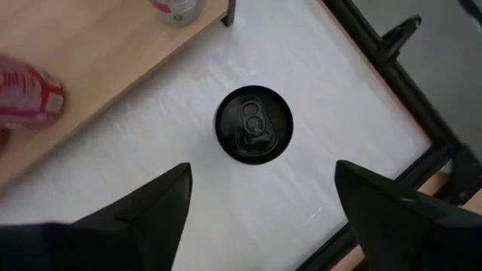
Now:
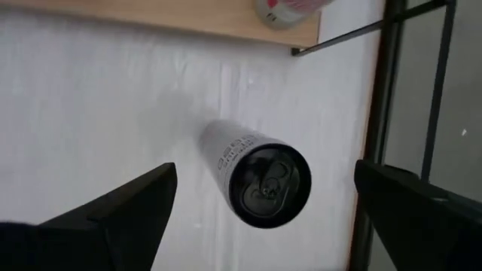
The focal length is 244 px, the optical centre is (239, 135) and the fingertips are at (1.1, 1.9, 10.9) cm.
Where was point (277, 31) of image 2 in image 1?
[193, 22]
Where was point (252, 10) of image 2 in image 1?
[160, 23]
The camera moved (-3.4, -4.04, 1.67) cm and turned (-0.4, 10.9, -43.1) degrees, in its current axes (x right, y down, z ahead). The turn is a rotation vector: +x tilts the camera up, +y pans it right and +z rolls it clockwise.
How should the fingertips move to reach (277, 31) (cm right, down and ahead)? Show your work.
Match in image 1: (193, 22)
Lens distortion: small
Corrected for the turn = (193, 22) rotated by (0.4, -10.9, 43.1) degrees = (242, 0)
Shift in x = 242 - 277 = -35 px
Pixels from centre = 242 - 239 = 3 px
Depth = (focal length · move right - pixels from centre · move ahead) / shift = (244 · (-3.4) - 3 · 1.67) / (-35) = (-829.6 - 5.01) / (-35) = -834.61 / (-35) = 23.8 cm
Right of the camera = (x - centre x) · depth / focal length = (277 - 239) · 23.8 / 244 = 3.7 cm
Down from the camera = (y - centre y) · depth / focal length = (31 - 135) · 23.8 / 244 = -10.1 cm
From the fingertips = (right, down, depth) - fingertips = (3.7, -10.1, 23.8) - (1.1, 1.9, 10.9) = (2.6, -12.0, 12.9) cm
Between the fingers? no
